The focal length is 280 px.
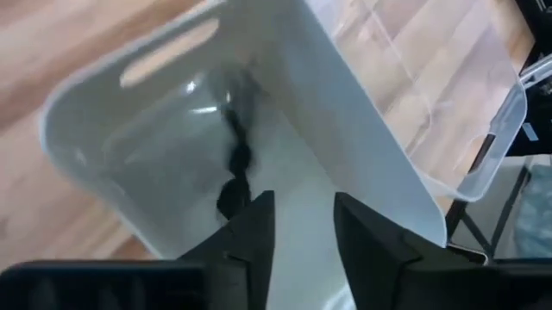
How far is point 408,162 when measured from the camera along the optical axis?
0.17 metres

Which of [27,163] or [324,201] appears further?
[324,201]

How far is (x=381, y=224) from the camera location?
0.07 m

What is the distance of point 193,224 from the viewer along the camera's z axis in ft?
0.61

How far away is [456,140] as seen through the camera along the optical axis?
33.6cm

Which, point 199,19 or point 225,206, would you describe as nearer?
point 199,19

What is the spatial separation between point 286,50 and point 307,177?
4.04 inches

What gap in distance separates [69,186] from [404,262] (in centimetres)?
18.3

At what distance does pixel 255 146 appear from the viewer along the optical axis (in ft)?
0.70

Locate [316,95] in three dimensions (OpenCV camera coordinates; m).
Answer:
(0.026, -0.042, 0.189)

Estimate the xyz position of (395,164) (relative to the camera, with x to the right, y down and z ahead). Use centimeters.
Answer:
(7.6, 0.4, 18.0)

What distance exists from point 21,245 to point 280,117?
0.18 m

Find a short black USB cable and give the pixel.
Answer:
[235, 159]

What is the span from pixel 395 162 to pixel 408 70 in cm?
17.4

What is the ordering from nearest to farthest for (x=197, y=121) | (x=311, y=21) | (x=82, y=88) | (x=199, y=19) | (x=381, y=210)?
(x=82, y=88) < (x=199, y=19) < (x=311, y=21) < (x=197, y=121) < (x=381, y=210)

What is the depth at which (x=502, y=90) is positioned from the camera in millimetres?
396

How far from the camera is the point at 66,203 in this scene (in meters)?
0.16

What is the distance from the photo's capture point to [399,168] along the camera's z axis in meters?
0.18
